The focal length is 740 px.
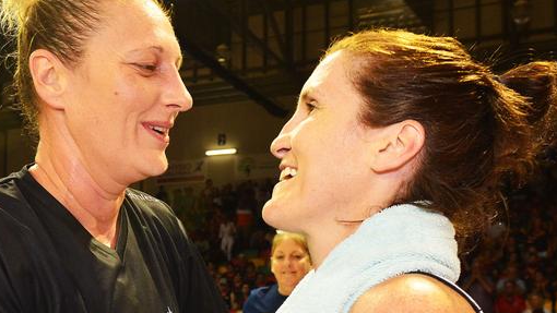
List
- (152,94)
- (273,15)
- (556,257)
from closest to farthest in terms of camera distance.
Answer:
(152,94) < (556,257) < (273,15)

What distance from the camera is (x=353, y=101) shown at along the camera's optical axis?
125 centimetres

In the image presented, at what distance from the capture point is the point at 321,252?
4.30 ft

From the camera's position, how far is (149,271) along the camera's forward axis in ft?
5.12

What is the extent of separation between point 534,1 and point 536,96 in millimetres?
13056

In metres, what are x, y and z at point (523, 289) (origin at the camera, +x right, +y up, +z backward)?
(3.19, -1.74, -9.76)

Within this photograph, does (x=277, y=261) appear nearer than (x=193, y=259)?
No

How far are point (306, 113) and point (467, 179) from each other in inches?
11.9

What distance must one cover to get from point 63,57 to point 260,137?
14605mm

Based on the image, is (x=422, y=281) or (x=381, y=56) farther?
(x=381, y=56)

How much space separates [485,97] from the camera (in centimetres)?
127

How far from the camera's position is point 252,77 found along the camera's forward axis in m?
15.0

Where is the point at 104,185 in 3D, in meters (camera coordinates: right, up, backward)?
(-0.36, -0.06, -1.53)

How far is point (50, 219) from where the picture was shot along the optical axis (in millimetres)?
1427

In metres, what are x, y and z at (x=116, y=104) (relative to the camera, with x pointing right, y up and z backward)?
(-0.32, 0.10, -1.46)

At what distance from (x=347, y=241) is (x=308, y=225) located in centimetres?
11

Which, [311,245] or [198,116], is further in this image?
[198,116]

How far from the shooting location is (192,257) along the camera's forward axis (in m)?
1.75

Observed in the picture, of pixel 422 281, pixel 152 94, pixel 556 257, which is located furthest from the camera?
pixel 556 257

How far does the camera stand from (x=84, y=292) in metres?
1.37

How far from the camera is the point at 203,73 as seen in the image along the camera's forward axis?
52.9 ft

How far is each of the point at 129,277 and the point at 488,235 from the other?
398 inches

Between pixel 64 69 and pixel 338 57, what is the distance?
568mm
